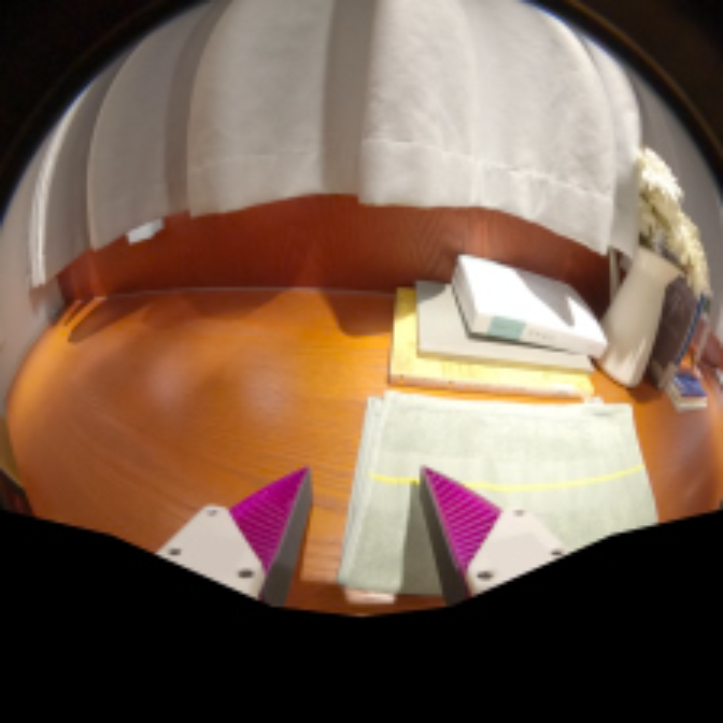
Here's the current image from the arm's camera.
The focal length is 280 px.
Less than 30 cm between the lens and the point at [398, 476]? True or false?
True
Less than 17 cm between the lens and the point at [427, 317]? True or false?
False
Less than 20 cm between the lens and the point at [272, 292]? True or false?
False
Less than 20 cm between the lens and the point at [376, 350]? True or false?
False
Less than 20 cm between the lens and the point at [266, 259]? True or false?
False
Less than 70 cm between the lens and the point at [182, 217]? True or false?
True
